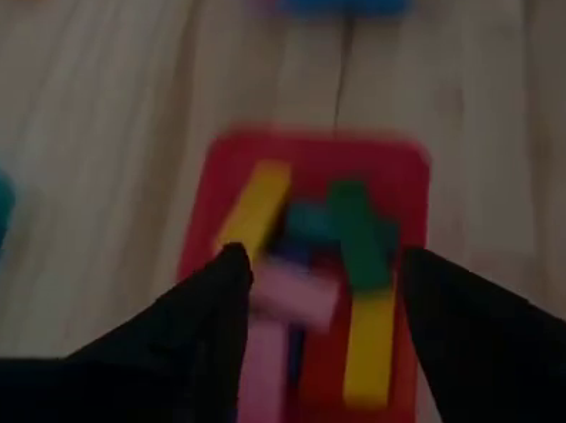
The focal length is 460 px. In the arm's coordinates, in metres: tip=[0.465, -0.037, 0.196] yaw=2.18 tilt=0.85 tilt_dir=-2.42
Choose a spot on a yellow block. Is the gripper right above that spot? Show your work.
Yellow block: at (367, 373)
Where the gripper would land: (349, 367)
Offset right in the image ≈ 0.009 m
Offset up in the image ≈ -0.004 m
Image right, in the arm's axes = (cos(yaw), sin(yaw)) = (cos(2.18), sin(2.18)) = (-0.572, 0.820)
Image up, in the arm's axes = (-sin(yaw), cos(yaw)) = (-0.820, -0.572)
Move = offset right × image right + offset up × image up = 0.009 × (-0.572, 0.820) + (-0.004) × (-0.820, -0.572) = (-0.002, 0.010) m
New position = tip + move = (0.465, -0.037) + (-0.002, 0.010) = (0.463, -0.027) m
Length of the move = √((-0.002)² + 0.010²) = 0.010 m
Lined up (within 0.02 m)? 0.010 < 0.02, so yes
